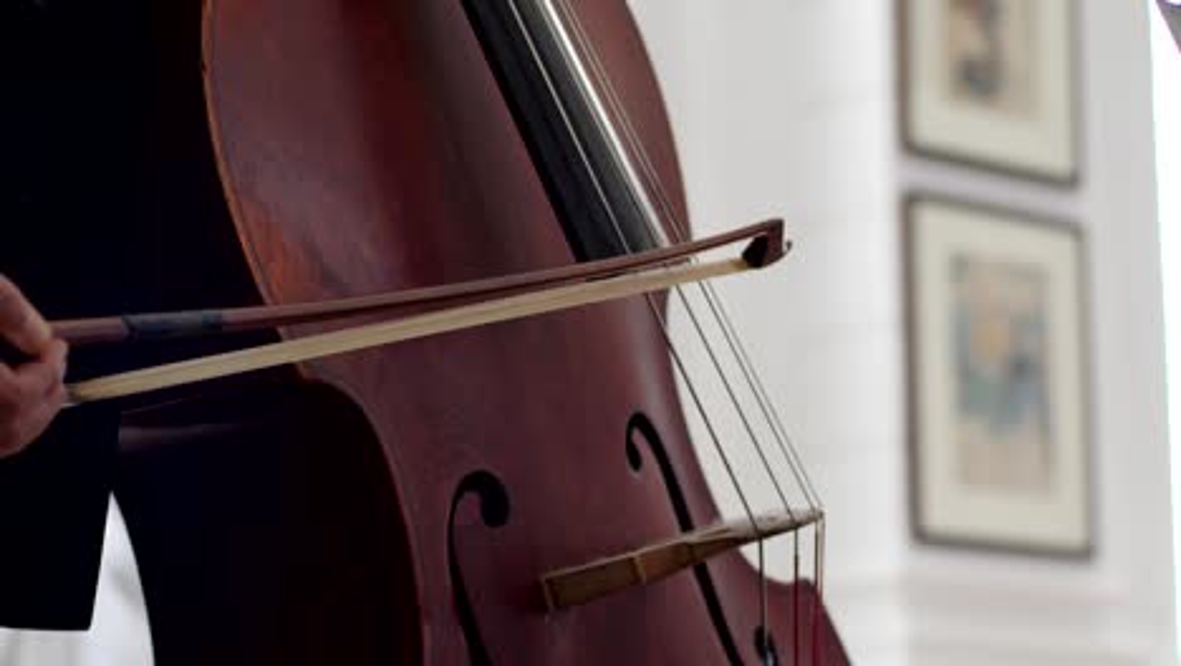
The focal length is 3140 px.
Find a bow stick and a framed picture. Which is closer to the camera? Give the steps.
Bow stick: at (412, 326), depth ~ 210.2 cm
Framed picture: at (998, 379), depth ~ 384.5 cm
Comparison: 210.2 < 384.5
Answer: bow stick
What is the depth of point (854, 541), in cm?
372.2
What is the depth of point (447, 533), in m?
2.167
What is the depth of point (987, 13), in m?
3.917
